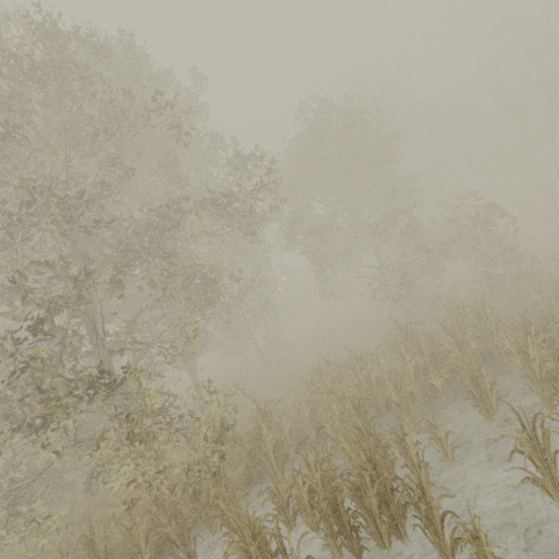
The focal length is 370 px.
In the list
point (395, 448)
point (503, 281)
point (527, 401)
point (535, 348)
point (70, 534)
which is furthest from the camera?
point (503, 281)

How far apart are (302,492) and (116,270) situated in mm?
6440

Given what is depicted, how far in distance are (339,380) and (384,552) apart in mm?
5610

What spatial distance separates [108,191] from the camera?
8872 millimetres

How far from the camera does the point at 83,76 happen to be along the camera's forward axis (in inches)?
308

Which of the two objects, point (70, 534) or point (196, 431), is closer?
point (196, 431)

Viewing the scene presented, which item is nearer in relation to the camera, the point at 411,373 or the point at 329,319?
the point at 411,373

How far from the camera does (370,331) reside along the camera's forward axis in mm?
18968

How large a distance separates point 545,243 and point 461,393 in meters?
14.2

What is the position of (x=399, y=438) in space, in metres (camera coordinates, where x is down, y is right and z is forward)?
(2.98, 2.26, 7.31)

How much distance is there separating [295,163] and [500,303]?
11.7 meters

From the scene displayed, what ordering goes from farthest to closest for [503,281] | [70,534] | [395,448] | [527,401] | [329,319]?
[329,319] → [503,281] → [70,534] → [527,401] → [395,448]

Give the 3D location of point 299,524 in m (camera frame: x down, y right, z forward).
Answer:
(5.25, 0.42, 8.43)

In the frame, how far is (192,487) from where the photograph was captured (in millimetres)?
8609

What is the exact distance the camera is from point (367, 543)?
7228mm

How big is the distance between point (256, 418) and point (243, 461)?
7.24 feet

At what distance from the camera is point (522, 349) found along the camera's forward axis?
26.8ft

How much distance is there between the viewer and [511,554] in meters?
5.95

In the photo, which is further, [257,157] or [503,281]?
[503,281]

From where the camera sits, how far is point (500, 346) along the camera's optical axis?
11181 millimetres

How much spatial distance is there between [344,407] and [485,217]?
33.9 ft

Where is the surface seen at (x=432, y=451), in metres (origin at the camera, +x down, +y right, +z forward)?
(3.88, 3.49, 8.84)
